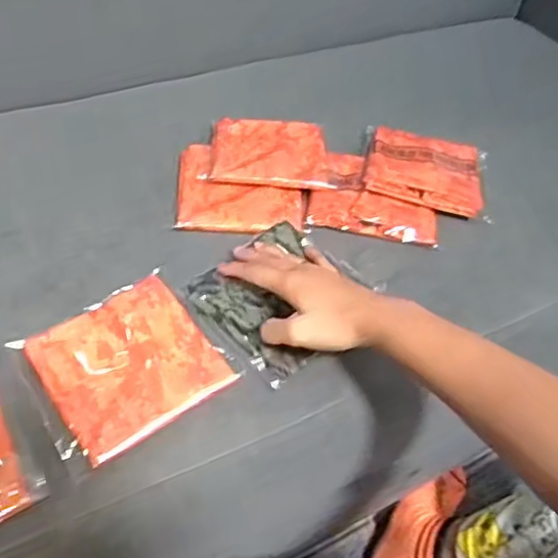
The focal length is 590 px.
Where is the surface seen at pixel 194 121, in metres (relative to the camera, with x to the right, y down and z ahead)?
(-0.108, -0.200, 0.732)

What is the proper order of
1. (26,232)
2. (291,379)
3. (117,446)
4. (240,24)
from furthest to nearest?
1. (240,24)
2. (26,232)
3. (291,379)
4. (117,446)

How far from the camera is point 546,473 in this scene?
13.49 inches

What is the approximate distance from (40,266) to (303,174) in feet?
0.889

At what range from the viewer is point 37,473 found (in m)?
0.417

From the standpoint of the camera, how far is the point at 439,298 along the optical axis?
567 mm

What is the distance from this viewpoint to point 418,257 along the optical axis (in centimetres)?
57.0

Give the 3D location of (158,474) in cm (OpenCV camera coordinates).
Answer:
(-8.7, 13.9, 43.8)

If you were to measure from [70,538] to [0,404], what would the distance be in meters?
0.108

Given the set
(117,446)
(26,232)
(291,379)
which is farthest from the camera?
(26,232)

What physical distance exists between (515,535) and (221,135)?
0.505 meters

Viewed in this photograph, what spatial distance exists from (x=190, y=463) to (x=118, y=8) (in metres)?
0.528

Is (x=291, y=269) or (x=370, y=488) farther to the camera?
(x=370, y=488)

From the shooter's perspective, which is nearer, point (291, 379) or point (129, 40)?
point (291, 379)

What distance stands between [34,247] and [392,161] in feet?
1.249

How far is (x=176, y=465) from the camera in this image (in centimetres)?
44.6

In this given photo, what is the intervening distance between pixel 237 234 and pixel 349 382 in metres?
0.177

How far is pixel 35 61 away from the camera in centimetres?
68.8

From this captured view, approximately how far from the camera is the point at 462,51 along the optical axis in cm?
100.7

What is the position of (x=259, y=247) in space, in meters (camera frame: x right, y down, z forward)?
(-0.018, -0.030, 0.547)

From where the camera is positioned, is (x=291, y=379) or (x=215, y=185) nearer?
(x=291, y=379)

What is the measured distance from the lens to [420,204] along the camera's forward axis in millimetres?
609

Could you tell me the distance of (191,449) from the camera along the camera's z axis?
453 millimetres
